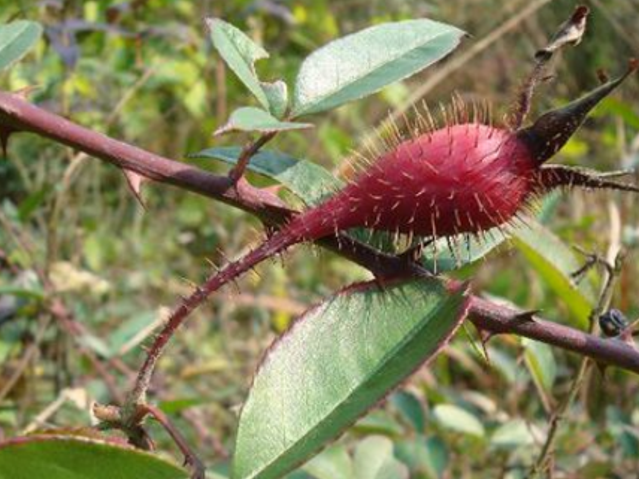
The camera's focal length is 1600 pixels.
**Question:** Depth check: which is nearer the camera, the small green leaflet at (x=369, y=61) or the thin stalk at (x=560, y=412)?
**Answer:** The small green leaflet.

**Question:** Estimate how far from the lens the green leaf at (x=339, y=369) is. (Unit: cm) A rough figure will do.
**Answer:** 22 centimetres.

